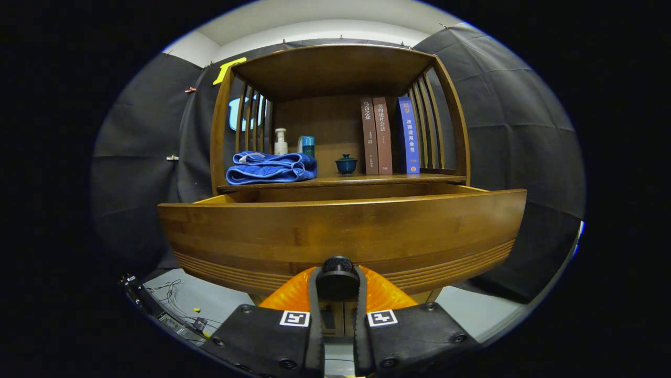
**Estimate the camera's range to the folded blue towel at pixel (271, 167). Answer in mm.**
309 mm

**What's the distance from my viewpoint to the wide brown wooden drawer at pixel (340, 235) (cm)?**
14 cm

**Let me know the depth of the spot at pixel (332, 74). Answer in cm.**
40 cm

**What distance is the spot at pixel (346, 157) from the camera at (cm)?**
53 cm

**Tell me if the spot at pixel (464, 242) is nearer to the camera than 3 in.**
no

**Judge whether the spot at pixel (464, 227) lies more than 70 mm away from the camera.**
yes

